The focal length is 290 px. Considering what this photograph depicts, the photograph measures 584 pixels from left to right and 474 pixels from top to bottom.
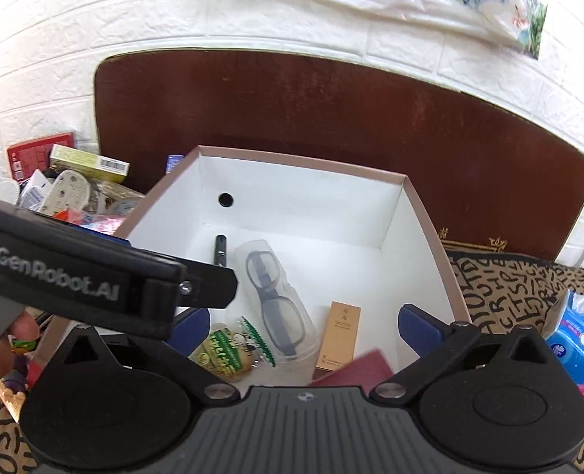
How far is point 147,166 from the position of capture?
0.383m

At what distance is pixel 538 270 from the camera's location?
38.9cm

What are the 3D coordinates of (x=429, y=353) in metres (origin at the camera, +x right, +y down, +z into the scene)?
(0.038, 0.033, 0.071)

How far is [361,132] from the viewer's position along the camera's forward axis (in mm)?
343

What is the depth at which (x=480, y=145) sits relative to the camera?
1.085 feet

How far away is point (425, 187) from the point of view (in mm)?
378

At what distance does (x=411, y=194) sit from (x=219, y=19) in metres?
0.321

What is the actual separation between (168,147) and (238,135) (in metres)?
0.103

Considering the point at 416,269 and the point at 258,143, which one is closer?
the point at 416,269

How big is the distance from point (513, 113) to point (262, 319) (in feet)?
1.408

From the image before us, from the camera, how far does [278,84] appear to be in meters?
0.316

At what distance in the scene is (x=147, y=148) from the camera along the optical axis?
1.206 ft

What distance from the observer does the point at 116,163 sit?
34.1cm

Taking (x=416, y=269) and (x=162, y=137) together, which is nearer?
(x=416, y=269)

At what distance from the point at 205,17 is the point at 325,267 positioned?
0.363m

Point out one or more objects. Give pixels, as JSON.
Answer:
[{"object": "dark red flat box", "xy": [357, 369]}]

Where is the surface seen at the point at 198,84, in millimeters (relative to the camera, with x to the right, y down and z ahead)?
(-119, -190, 318)
